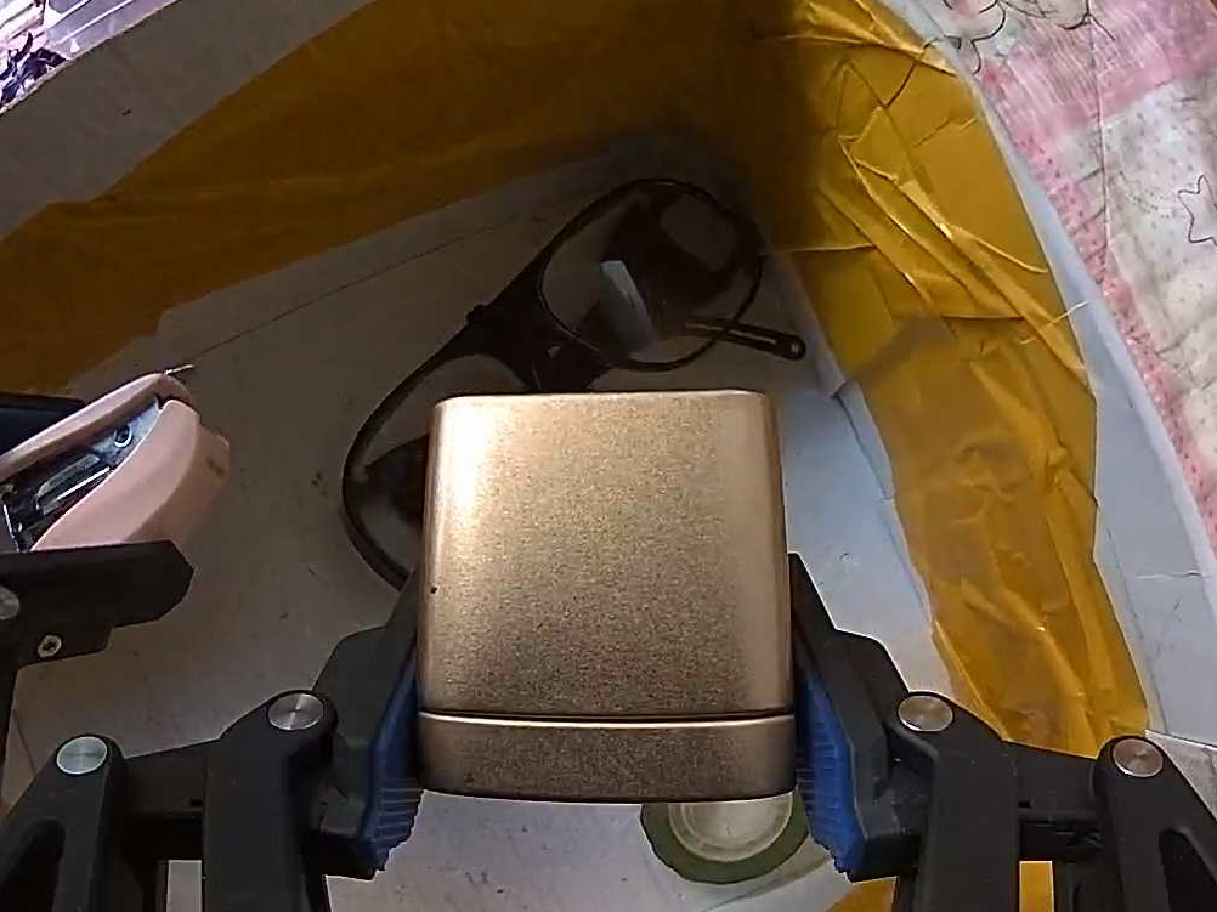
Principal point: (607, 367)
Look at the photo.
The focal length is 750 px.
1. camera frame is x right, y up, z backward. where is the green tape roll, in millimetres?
30, -126, -173
